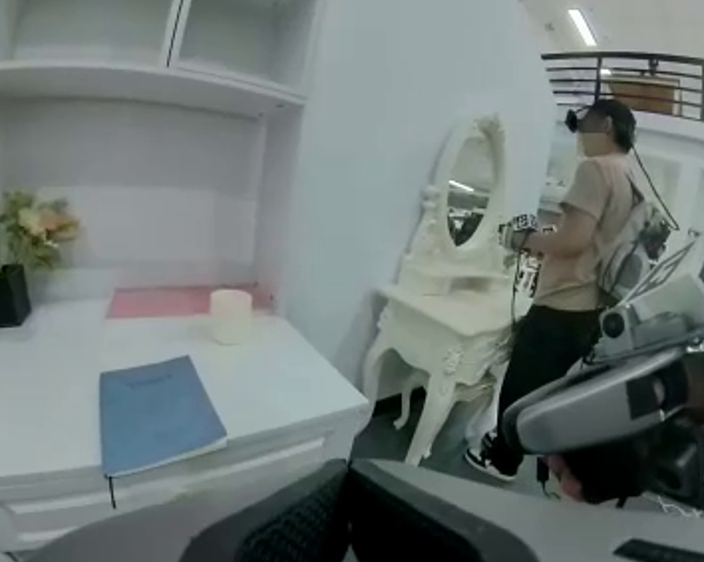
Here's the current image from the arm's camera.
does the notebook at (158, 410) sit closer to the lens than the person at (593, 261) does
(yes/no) yes
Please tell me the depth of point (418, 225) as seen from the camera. 130.7 centimetres
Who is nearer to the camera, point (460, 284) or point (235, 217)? point (235, 217)
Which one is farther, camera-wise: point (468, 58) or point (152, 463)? point (468, 58)
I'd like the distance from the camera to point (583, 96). 312.9 centimetres
